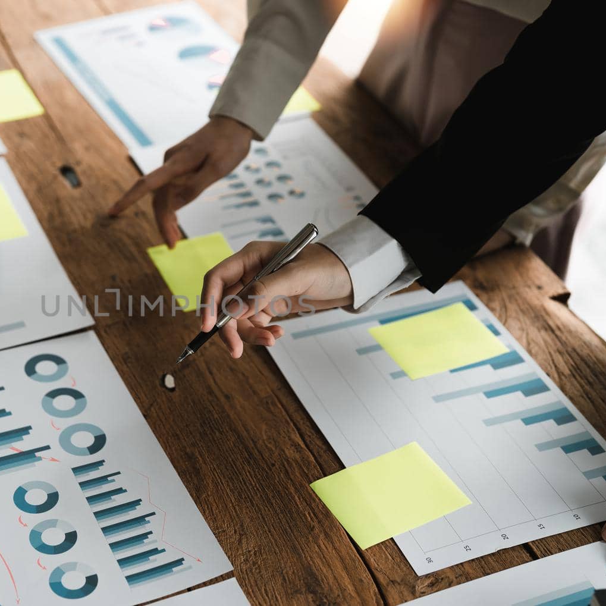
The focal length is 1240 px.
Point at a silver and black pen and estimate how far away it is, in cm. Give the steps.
Position in the image: (259, 276)
Edges: (176, 363), (314, 225)
Span in pixels = √((314 − 176)² + (363 − 225)²) = 195 px
Physical span ≈ 14.5 cm
Depth = focal length × physical span ÷ span in pixels = 1240 × 14.5 ÷ 195 = 92.2 cm
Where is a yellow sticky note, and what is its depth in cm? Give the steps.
Position in the image: (389, 494)
Edges: (325, 504), (456, 484)
Span in pixels = √((456 − 325)² + (504 − 484)²) = 133 px
Physical span ≈ 9.7 cm
Depth = focal length × physical span ÷ span in pixels = 1240 × 9.7 ÷ 133 = 90.4 cm
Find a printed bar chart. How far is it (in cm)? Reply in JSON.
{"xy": [455, 428], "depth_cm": 95.6}
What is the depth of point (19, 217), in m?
1.075
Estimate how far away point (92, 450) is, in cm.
89.8
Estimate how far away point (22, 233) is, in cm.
106.1
